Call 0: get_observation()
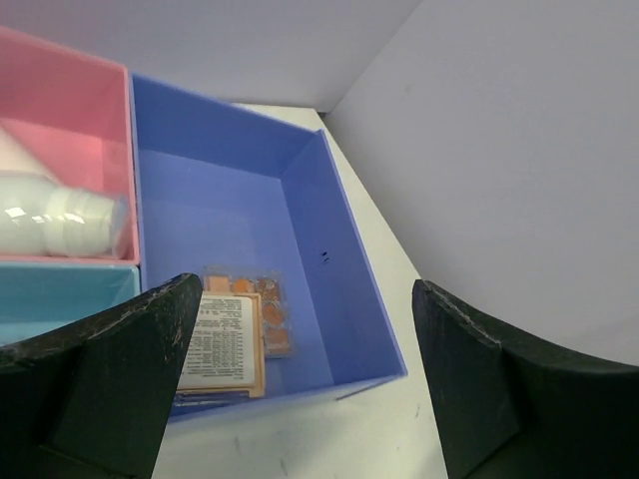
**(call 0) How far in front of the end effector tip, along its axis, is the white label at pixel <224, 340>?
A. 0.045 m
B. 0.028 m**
B

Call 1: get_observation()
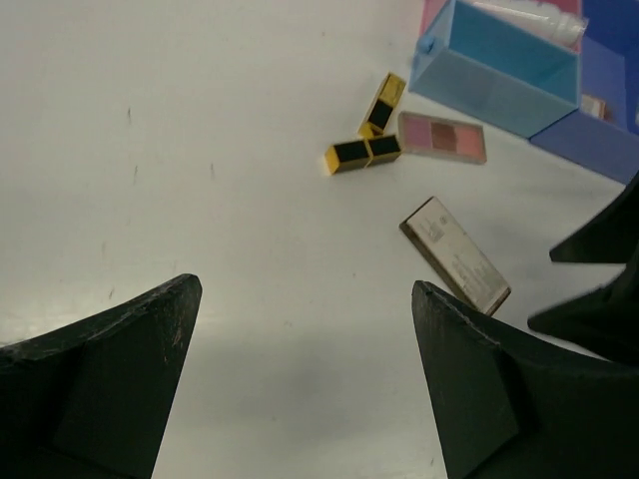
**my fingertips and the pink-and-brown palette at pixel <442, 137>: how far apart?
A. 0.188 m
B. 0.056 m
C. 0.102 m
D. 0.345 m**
D

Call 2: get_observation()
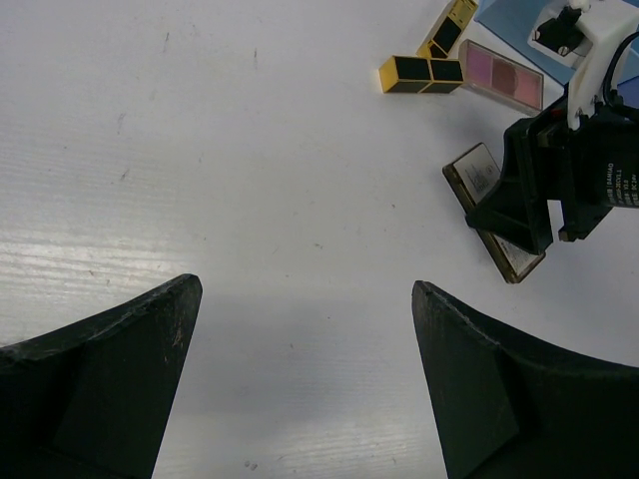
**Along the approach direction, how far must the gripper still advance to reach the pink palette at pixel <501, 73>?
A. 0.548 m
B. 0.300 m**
B

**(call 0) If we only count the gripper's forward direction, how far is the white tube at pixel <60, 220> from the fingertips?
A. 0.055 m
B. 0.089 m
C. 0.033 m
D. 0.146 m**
C

